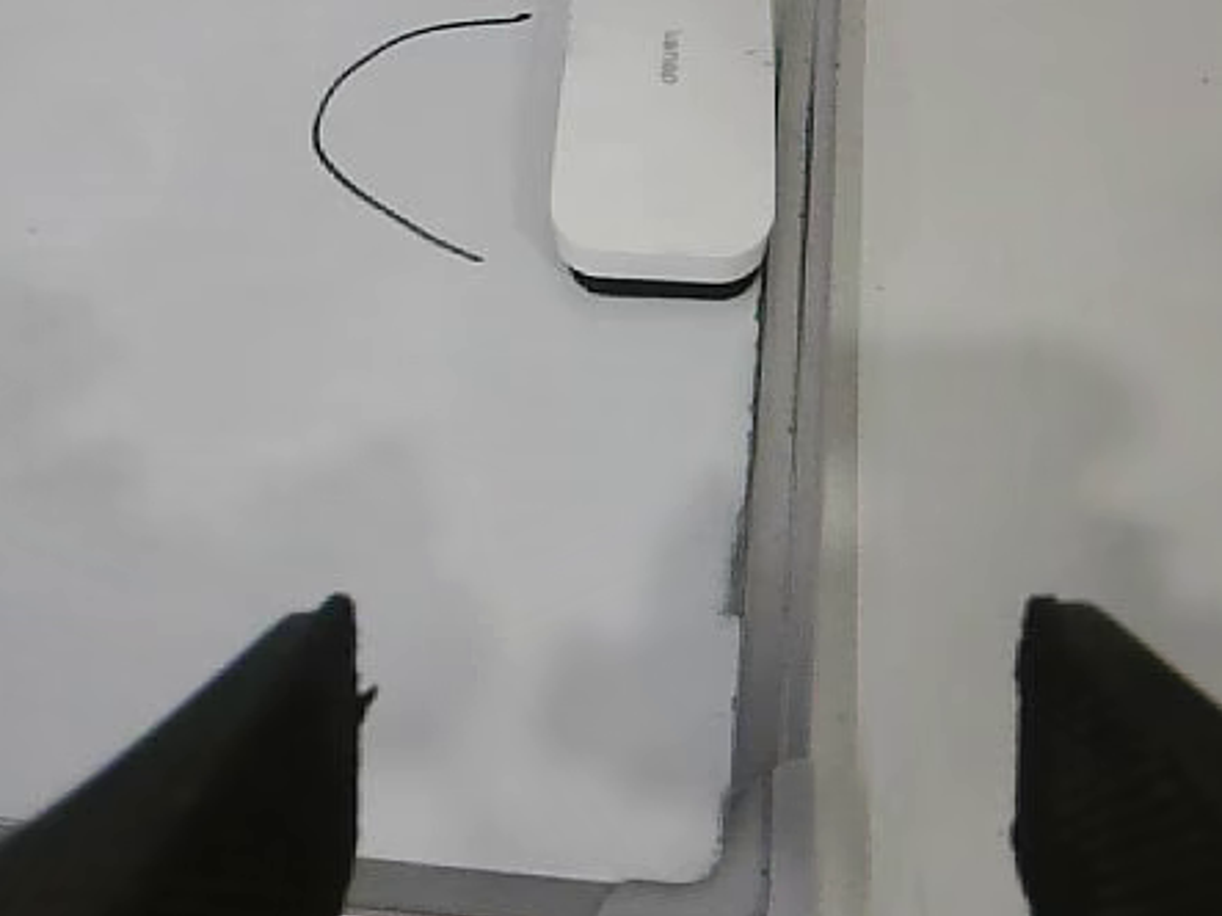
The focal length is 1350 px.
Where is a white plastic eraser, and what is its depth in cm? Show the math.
Position in the image: (666, 191)
Opposite edges: (558, 118), (773, 118)
Size in the image = 773 - 558 = 215 px
Actual size: about 6.2 cm
Distance from the camera = focal length * actual size / size in the image = 1350 * 6.2 / 215 = 38.9 cm
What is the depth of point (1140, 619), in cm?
33.9
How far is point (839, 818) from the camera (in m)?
0.310
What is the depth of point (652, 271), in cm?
37.2
